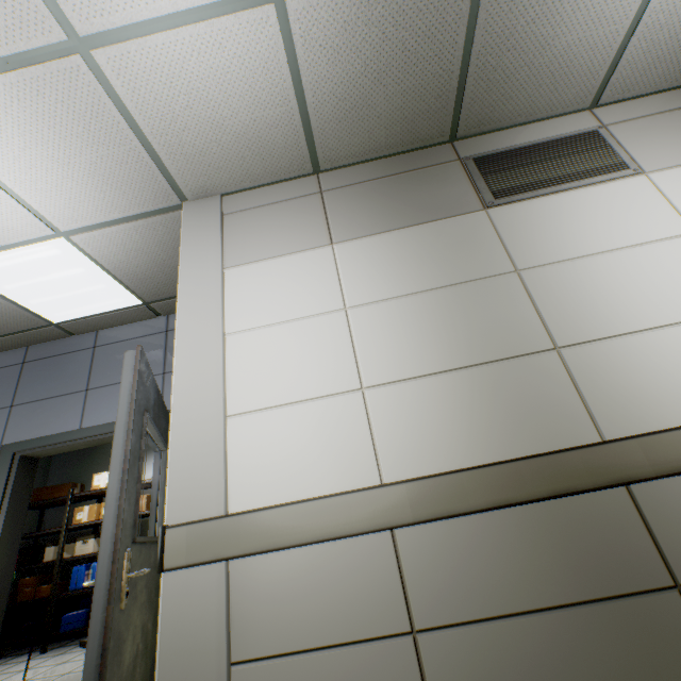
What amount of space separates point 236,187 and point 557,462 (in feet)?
8.45

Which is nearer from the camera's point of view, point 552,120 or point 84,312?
point 552,120

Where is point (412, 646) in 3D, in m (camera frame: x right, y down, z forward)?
(0.27, 1.17, 1.30)

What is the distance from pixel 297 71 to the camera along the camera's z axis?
1.93 m

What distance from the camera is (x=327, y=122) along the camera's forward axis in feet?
7.21

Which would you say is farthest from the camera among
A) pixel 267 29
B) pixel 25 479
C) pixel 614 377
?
pixel 25 479

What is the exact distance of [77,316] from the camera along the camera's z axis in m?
3.48

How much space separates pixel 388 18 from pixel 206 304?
184 centimetres

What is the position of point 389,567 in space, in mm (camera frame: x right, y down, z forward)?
(206, 945, 1417)

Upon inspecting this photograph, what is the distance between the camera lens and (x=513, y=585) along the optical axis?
52.7 inches

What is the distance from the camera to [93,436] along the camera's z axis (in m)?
3.20

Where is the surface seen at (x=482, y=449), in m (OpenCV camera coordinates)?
(0.65, 0.50, 1.57)

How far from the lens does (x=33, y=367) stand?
3652 mm

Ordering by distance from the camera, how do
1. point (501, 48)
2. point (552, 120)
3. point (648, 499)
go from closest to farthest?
1. point (648, 499)
2. point (501, 48)
3. point (552, 120)

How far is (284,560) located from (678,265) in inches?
98.2

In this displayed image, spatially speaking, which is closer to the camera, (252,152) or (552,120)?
(252,152)

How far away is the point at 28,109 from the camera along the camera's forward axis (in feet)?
6.11

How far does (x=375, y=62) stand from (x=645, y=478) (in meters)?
2.46

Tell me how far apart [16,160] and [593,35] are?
11.6 feet

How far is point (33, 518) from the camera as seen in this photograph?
657 cm

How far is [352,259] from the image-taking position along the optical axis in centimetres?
214

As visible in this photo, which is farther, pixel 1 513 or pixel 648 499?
pixel 1 513

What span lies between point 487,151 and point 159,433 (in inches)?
119
